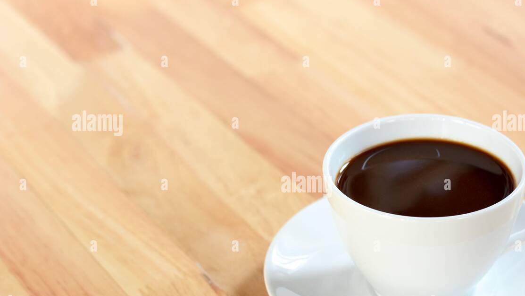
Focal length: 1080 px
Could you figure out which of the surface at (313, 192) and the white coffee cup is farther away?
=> The surface at (313, 192).
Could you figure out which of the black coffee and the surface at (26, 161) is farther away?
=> The surface at (26, 161).
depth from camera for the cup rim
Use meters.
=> 0.514 m.
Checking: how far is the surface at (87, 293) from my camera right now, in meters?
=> 0.528 m.
